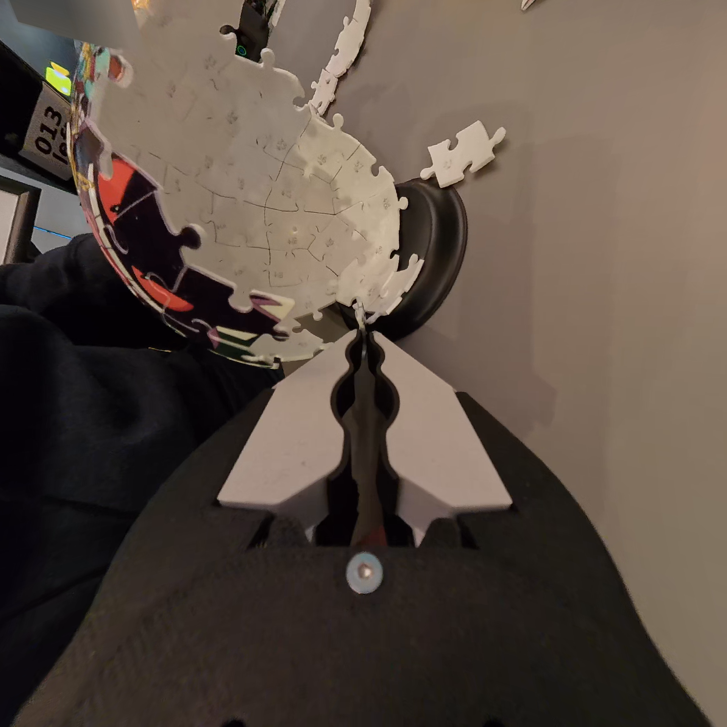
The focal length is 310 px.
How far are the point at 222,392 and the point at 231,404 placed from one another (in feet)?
0.049

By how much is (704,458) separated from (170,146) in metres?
0.168

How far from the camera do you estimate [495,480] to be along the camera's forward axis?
0.069 m

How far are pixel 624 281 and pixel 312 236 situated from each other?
0.411ft

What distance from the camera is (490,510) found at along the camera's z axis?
0.208 ft

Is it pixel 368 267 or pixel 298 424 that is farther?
pixel 368 267

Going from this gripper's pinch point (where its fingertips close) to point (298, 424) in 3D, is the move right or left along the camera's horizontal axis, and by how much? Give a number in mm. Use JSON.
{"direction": "left", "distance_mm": 18}

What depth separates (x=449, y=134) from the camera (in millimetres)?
154

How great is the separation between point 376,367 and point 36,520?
190 millimetres

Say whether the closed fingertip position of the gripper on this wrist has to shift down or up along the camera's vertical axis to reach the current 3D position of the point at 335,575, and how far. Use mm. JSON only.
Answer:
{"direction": "down", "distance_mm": 49}

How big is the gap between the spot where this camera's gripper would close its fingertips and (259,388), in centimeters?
15.1

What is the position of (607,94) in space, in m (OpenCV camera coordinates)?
(0.084, -0.092, 0.105)

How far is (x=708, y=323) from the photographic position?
0.259ft

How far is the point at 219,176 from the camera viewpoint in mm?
119

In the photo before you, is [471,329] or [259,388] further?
[259,388]

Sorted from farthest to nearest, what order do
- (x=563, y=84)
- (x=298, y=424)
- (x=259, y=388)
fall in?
(x=259, y=388)
(x=563, y=84)
(x=298, y=424)

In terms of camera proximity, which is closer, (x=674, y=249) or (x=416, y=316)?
(x=674, y=249)

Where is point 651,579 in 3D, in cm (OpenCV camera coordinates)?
(7.4, 5.6, 7.9)

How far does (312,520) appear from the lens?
0.239 ft

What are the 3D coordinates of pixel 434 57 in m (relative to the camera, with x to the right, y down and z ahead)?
(0.040, -0.172, 0.172)

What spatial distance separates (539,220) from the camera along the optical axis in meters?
0.115

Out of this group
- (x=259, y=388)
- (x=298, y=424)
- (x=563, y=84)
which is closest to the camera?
(x=298, y=424)

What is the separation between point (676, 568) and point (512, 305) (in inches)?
3.42

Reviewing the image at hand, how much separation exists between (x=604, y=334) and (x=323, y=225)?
12.6 centimetres

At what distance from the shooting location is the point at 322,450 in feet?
0.249

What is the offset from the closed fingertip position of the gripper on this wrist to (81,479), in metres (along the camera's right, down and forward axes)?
(-0.159, 0.080, 0.019)

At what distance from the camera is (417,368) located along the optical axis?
4.17 inches
